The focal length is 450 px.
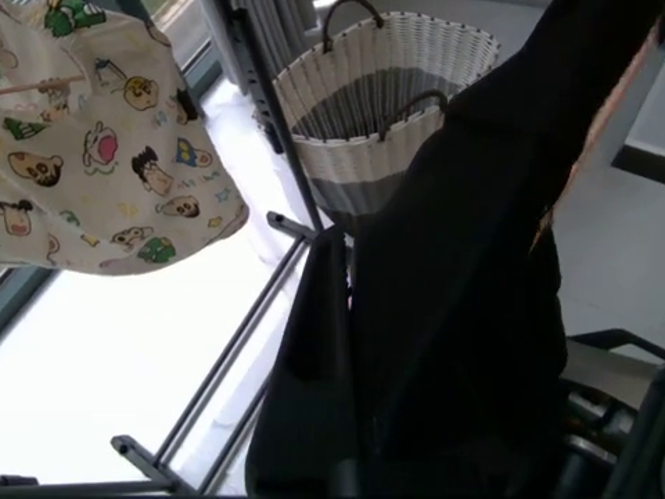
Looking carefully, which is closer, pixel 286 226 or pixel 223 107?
pixel 286 226

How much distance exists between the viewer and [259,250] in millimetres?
1312

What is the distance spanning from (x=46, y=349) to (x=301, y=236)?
81.6cm

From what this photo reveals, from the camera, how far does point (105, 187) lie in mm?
490

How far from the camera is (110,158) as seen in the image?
18.91 inches

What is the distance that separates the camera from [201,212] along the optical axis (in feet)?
1.953

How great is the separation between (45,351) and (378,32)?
125.7 cm

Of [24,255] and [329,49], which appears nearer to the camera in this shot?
[24,255]

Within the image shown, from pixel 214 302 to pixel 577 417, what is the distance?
89.9cm

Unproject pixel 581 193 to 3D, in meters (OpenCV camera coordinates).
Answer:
(0.667, -0.151, 1.248)

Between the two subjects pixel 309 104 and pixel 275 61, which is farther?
pixel 275 61

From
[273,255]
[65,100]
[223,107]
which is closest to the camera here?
[65,100]

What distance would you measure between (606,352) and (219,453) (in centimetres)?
85.6

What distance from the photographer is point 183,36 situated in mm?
1488

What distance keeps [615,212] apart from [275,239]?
36.12 inches

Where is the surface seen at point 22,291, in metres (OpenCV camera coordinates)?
(-0.953, 0.130, 1.336)

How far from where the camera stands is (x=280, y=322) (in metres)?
1.194

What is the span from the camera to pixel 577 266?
1166mm

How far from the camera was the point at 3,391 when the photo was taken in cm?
123.4

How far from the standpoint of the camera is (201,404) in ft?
3.707

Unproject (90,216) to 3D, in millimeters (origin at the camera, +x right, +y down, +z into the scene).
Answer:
(-270, -36, 489)

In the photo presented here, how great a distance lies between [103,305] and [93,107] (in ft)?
3.391

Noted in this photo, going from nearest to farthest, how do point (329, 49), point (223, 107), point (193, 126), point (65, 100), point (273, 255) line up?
point (65, 100) < point (193, 126) < point (329, 49) < point (273, 255) < point (223, 107)
